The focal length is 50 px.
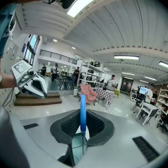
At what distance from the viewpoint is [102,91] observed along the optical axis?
8.217ft

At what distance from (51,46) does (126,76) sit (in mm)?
11609

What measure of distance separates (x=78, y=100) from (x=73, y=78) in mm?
1472

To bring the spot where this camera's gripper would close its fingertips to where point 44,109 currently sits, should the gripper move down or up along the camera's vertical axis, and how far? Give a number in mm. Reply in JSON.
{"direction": "down", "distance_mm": 790}

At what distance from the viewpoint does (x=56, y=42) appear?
5.817 metres

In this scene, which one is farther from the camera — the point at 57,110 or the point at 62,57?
the point at 62,57

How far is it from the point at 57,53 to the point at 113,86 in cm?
854.3

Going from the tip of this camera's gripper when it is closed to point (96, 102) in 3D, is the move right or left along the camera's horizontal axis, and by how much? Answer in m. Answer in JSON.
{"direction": "right", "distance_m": 0.693}

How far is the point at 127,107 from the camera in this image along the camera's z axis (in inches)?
99.48

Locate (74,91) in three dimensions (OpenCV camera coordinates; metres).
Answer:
(-0.537, 0.463, 2.798)

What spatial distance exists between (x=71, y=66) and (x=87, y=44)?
6758 mm

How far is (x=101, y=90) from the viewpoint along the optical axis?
2.531 m

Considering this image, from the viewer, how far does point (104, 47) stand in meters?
2.269

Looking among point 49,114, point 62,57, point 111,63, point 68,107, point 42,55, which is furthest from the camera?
point 62,57

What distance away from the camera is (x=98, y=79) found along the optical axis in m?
3.718

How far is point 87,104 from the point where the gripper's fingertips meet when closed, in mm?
2403

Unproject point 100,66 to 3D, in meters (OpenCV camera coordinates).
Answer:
(1.586, -1.620, 4.402)

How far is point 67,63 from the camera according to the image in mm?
7906

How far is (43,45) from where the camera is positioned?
493.4 centimetres

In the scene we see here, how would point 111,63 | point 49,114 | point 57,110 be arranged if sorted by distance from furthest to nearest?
point 111,63, point 57,110, point 49,114

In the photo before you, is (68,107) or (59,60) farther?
(59,60)

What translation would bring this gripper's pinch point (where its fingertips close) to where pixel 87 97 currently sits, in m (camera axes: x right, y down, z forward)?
(0.171, 0.496, 1.803)

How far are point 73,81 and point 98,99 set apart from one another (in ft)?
6.707

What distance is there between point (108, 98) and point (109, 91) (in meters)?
0.413

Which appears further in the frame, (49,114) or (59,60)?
(59,60)

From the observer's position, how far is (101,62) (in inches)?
157.91

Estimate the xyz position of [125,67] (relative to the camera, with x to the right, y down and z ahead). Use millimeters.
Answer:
(3992, -1577, 3856)
